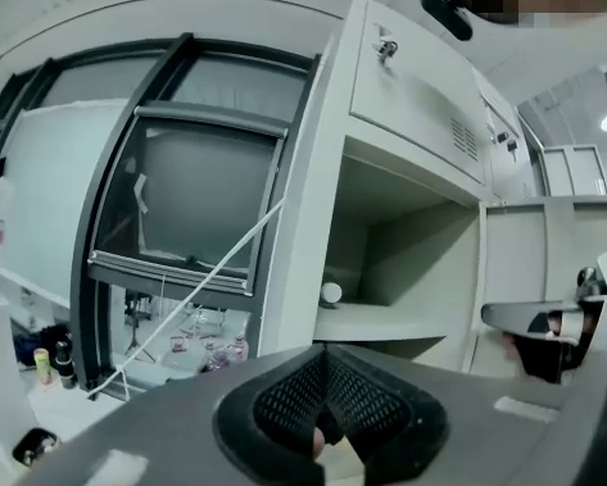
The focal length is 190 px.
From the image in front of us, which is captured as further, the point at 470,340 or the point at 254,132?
the point at 254,132

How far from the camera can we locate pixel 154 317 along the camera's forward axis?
2515 millimetres

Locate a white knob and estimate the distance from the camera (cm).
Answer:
(333, 295), 30.2 cm

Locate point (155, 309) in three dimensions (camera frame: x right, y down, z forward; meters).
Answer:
(-2.332, 1.004, 2.575)

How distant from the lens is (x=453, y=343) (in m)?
0.240

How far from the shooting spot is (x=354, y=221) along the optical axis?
592 millimetres

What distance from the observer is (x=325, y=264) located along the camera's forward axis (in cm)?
58.0

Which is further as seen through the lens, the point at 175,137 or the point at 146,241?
the point at 146,241

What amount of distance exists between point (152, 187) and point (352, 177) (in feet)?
3.733

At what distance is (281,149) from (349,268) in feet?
2.158

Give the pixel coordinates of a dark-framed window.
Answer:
[185,187]

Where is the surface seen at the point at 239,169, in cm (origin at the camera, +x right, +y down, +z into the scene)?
(-33.0, -37.5, 95.1)

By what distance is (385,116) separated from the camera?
0.651 ft

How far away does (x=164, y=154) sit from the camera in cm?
90.0

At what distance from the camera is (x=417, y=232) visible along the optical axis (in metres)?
0.393

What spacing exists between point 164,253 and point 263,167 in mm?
748

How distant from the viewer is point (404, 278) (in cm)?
40.5

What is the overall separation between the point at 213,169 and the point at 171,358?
1257 mm

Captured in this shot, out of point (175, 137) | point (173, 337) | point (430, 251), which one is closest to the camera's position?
point (430, 251)
